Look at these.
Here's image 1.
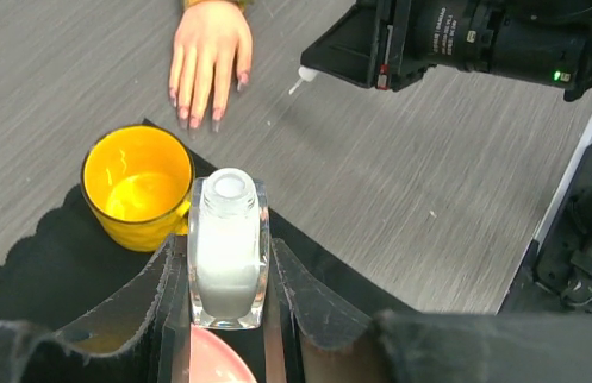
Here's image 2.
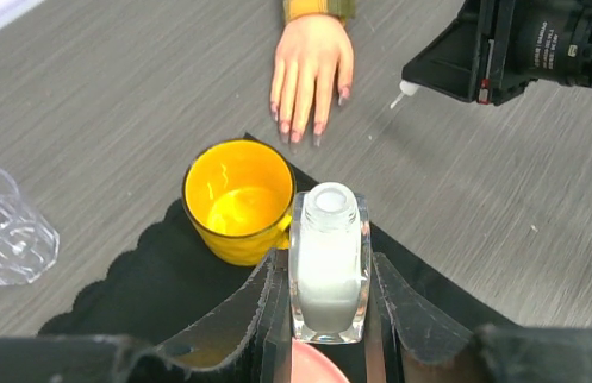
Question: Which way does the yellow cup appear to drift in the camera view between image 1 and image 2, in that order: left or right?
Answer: right

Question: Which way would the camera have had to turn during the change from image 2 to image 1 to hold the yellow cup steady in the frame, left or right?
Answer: left

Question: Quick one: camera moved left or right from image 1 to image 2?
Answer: left

